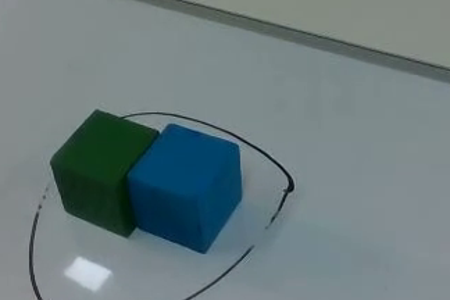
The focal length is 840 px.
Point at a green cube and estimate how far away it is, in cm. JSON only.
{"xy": [93, 164], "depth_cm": 50.3}
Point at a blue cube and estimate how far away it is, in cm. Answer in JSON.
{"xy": [185, 185], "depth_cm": 48.5}
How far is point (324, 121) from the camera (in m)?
0.594
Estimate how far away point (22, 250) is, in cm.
52.5
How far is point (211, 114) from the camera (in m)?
0.609
